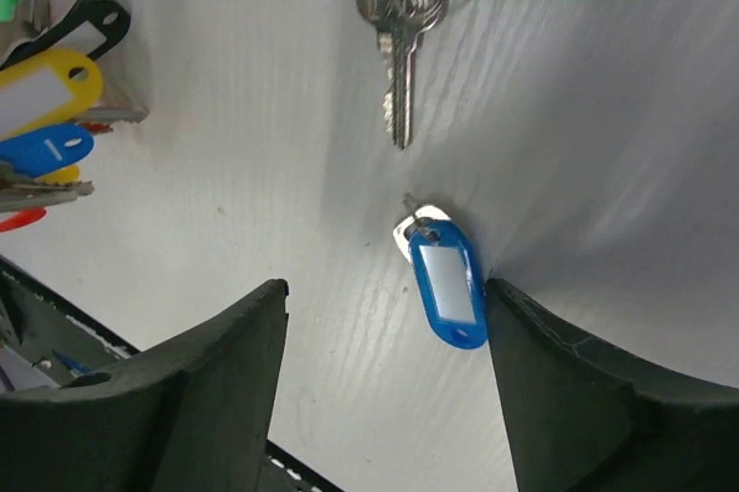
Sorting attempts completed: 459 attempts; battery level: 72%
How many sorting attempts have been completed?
459 attempts have been completed.
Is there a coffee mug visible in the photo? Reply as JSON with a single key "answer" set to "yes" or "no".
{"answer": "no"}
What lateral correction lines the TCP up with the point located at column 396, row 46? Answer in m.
0.003 m right
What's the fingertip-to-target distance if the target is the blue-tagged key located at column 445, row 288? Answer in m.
0.019 m
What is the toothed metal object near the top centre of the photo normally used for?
Opening locks
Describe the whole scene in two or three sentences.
Two dark gripper fingers reach in from the bottom of the view over a pale, faintly grained surface. A blue plastic tag with a white label lies by the right finger, and a silver key lies above it. At the left edge is a cluster of keys and coloured tags, including yellow, blue, black and red ones.
